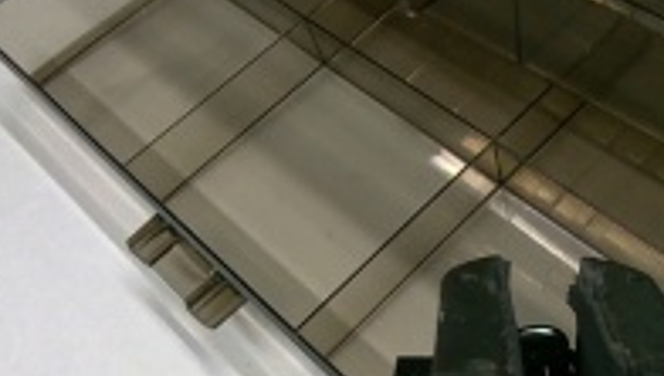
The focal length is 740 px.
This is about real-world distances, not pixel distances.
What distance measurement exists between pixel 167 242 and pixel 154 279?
0.065 ft

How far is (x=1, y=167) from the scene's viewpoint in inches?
9.54

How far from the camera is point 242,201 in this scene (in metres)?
0.208

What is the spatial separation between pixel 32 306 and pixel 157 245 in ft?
0.149

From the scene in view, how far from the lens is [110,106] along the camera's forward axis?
0.802 feet

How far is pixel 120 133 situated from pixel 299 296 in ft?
0.279

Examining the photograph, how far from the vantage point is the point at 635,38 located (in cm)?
12.6

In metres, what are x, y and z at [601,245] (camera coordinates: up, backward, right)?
(-0.013, -0.169, 0.064)

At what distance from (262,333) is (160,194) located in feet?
0.185

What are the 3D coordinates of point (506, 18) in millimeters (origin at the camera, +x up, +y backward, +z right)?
(35, -154, 37)

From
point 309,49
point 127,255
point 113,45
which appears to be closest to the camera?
point 127,255

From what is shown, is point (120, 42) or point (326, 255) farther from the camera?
point (120, 42)

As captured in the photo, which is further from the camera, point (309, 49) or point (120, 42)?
point (120, 42)

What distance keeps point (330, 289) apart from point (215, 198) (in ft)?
0.154

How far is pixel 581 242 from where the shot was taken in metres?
0.171

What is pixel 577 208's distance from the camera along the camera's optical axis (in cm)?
17.6

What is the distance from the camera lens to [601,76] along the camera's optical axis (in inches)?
5.55

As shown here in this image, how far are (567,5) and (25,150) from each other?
6.82 inches

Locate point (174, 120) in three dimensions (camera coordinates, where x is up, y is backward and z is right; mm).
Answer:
(19, -233, -45)

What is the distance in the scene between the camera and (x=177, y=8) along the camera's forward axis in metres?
0.264

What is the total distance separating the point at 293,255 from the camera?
0.632 ft

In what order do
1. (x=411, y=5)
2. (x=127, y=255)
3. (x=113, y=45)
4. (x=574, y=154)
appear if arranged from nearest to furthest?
(x=411, y=5)
(x=574, y=154)
(x=127, y=255)
(x=113, y=45)

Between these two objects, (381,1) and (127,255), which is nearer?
(127,255)
